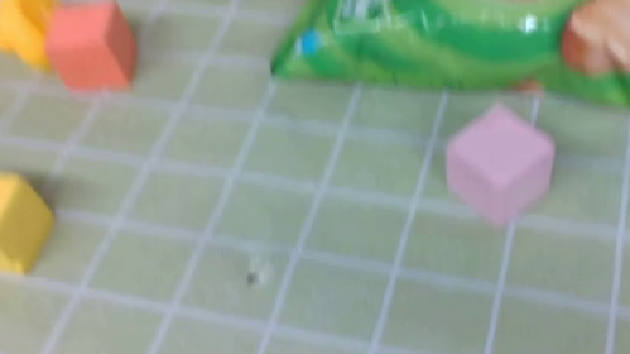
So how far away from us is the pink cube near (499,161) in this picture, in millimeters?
Approximately 344 mm.

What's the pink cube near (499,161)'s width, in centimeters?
About 5.1 cm, judging by the image.

